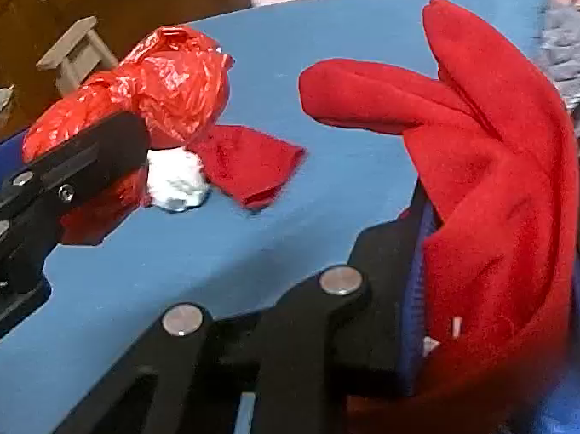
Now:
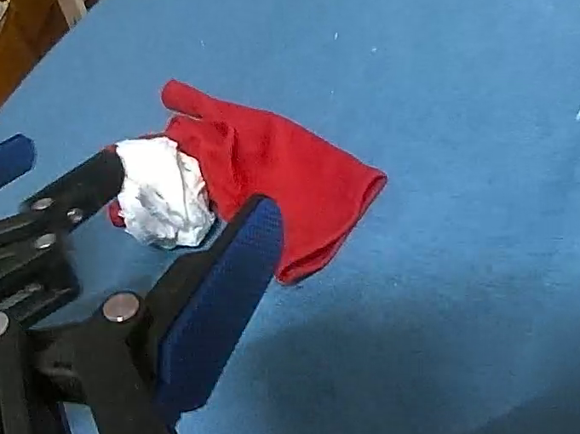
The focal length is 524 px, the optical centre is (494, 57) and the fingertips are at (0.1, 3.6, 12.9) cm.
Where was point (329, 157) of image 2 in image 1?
[272, 144]
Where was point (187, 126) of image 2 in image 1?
[188, 138]
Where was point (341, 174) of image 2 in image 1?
[279, 151]
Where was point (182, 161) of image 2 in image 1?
[189, 155]
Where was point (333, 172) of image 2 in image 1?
[274, 151]
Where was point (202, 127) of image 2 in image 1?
[198, 136]
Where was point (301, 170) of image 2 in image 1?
[256, 153]
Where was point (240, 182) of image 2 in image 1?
[221, 163]
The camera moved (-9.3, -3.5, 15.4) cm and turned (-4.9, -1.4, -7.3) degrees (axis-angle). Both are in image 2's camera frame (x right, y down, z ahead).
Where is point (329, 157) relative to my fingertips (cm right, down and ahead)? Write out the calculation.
Match in image 1: (272, 144)
Lens distortion: noticeable, but triangulation still works here
With the camera's turn undone = (272, 144) rotated by (4.9, 1.4, 7.3) degrees = (282, 71)
Shift in y = 71 - 157 = -86 px
Pixels from centre = 71 - 57 = 14 px
Depth = (focal length · move down - pixels from centre · move ahead) / shift = (524 · (-3.5) - 14 · 15.4) / (-86) = (-1834 - 215.6) / (-86) = -2049.6 / (-86) = 23.8 cm
Right of the camera ≈ -7.9 cm
Down from the camera ≈ 4.8 cm
Offset = (right, down, depth) - fingertips = (-7.9, 4.8, 23.8) - (0.1, 3.6, 12.9) = (-8.0, 1.2, 10.9) cm
If I closed now, would that point be between the fingertips? no
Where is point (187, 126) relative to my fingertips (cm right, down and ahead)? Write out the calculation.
Match in image 1: (188, 138)
Lens distortion: noticeable, but triangulation still works here
With the camera's turn undone = (188, 138) rotated by (4.9, 1.4, 7.3) degrees = (202, 54)
Shift in y = 54 - 126 = -72 px
Pixels from centre = 54 - 57 = -3 px
Depth = (focal length · move down - pixels from centre · move ahead) / shift = (524 · (-3.5) - (-3) · 15.4) / (-72) = (-1834 - (-46.2)) / (-72) = -1787.8 / (-72) = 24.8 cm
Right of the camera ≈ -16.8 cm
Down from the camera ≈ 3.8 cm
Offset = (right, down, depth) - fingertips = (-16.8, 3.8, 24.8) - (0.1, 3.6, 12.9) = (-16.9, 0.2, 11.9) cm
If I closed now, would that point be between the fingertips? no
